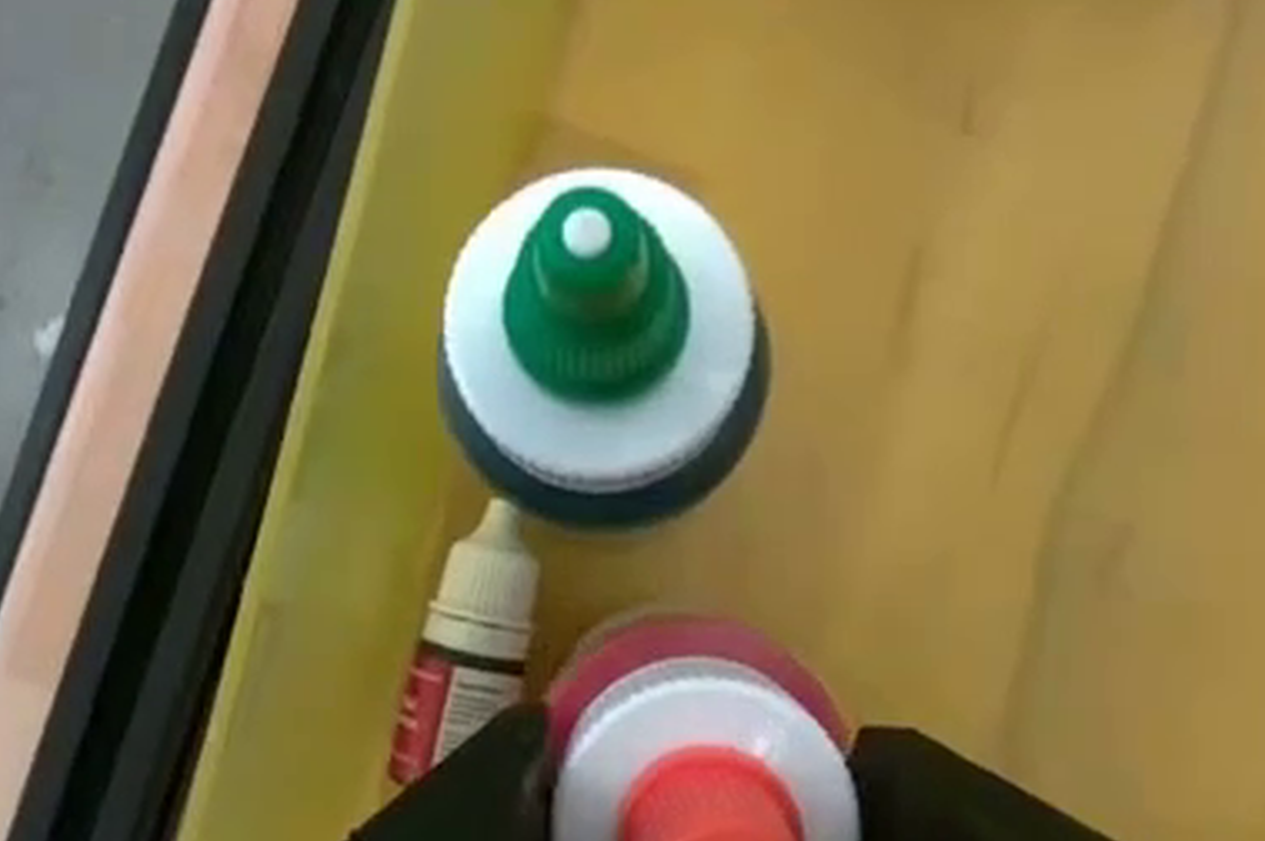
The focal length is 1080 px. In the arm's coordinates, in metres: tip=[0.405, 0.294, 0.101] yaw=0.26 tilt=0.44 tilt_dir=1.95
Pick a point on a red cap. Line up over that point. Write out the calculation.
Red cap: at (699, 835)
Spot straight below the gripper: (713, 759)
Gap right in the picture ~ -0.002 m
Gap up in the picture ~ -0.004 m
Picture right, in the arm's axes = (cos(yaw), sin(yaw)) = (cos(0.26), sin(0.26)) = (0.966, 0.257)
Picture up, in the arm's axes = (-sin(yaw), cos(yaw)) = (-0.257, 0.966)
Move = gap right * picture right + gap up * picture up = -0.002 * (0.966, 0.257) + (-0.004) * (-0.257, 0.966) = (-0.001, -0.004) m
New position = tip + move = (0.405, 0.294) + (-0.001, -0.004) = (0.404, 0.290) m
Distance to move = sqrt((-0.001)**2 + (-0.004)**2) = 0.004 m
Lined up before the move (within 0.02 m)? 0.004 < 0.02, so yes
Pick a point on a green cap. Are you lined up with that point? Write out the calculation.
Green cap: at (605, 328)
Spot straight below the gripper: (713, 759)
Gap right in the picture ~ -0.008 m
Gap up in the picture ~ 0.034 m
Picture right, in the arm's axes = (cos(yaw), sin(yaw)) = (cos(0.26), sin(0.26)) = (0.966, 0.257)
Picture up, in the arm's axes = (-sin(yaw), cos(yaw)) = (-0.257, 0.966)
Move = gap right * picture right + gap up * picture up = -0.008 * (0.966, 0.257) + 0.034 * (-0.257, 0.966) = (-0.016, 0.031) m
New position = tip + move = (0.405, 0.294) + (-0.016, 0.031) = (0.389, 0.325) m
Distance to move = sqrt((-0.016)**2 + 0.031**2) = 0.035 m
Lined up (within 0.02 m)? 0.035 >= 0.02, so no
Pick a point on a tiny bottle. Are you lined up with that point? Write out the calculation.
Tiny bottle: at (462, 642)
Spot straight below the gripper: (713, 759)
Gap right in the picture ~ -0.038 m
Gap up in the picture ~ 0.013 m
Picture right, in the arm's axes = (cos(yaw), sin(yaw)) = (cos(0.26), sin(0.26)) = (0.966, 0.257)
Picture up, in the arm's axes = (-sin(yaw), cos(yaw)) = (-0.257, 0.966)
Move = gap right * picture right + gap up * picture up = -0.038 * (0.966, 0.257) + 0.013 * (-0.257, 0.966) = (-0.040, 0.003) m
New position = tip + move = (0.405, 0.294) + (-0.040, 0.003) = (0.365, 0.297) m
Distance to move = sqrt((-0.040)**2 + 0.003**2) = 0.040 m
Lined up (within 0.02 m)? 0.040 >= 0.02, so no
